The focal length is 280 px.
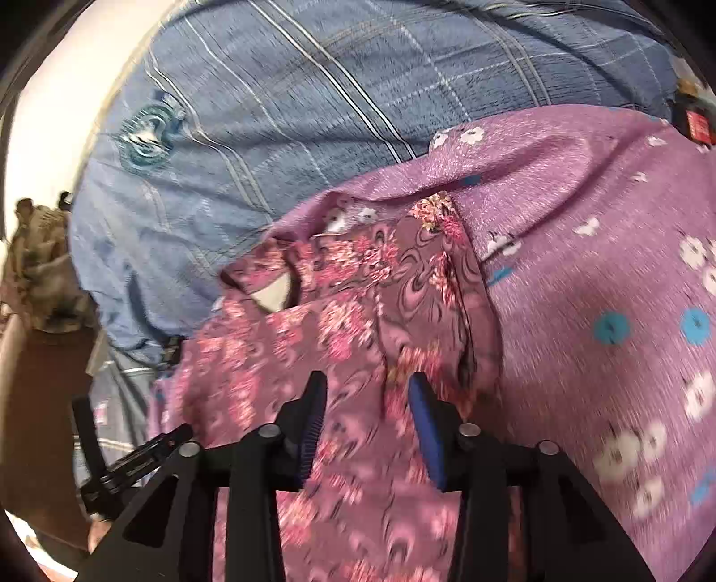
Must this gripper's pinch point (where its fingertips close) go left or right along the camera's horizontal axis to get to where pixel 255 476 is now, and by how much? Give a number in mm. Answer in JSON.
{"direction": "left", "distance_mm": 29}

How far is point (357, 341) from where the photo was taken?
0.194 meters

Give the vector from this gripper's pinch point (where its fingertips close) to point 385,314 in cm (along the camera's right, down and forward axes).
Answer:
(1.4, -3.2, 5.7)

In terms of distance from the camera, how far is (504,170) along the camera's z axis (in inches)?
6.35

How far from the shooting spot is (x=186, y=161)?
246 millimetres

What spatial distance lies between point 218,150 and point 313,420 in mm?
295

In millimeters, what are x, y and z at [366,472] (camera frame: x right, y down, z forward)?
(2, 100, 145)

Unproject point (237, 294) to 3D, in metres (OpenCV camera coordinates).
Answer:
(-0.158, -0.015, 0.321)

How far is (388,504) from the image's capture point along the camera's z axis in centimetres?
13.1

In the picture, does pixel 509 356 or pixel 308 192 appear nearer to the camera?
pixel 509 356

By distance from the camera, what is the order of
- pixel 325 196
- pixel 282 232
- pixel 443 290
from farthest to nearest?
pixel 282 232 → pixel 325 196 → pixel 443 290

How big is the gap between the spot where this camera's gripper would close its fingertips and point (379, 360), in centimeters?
4.7

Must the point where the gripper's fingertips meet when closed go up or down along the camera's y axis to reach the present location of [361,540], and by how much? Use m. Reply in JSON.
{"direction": "down", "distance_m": 0.107}

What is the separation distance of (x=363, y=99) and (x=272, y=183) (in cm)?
12.7

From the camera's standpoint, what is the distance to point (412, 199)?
8.34 inches

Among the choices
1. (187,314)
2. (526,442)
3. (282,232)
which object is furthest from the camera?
(187,314)

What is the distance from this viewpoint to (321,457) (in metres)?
0.166

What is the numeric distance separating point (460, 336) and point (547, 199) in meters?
0.114

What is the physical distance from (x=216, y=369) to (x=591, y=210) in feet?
1.296

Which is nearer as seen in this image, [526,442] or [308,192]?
[526,442]

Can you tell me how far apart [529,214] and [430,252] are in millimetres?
77

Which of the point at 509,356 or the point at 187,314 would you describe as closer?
the point at 509,356

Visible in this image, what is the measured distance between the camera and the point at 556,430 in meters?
0.105

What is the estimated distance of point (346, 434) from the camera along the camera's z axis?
162 mm

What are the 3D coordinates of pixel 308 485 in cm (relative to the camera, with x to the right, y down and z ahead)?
(-3.8, 12.6, 16.2)

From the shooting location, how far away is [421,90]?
18.3cm

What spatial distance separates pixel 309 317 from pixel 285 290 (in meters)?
0.061
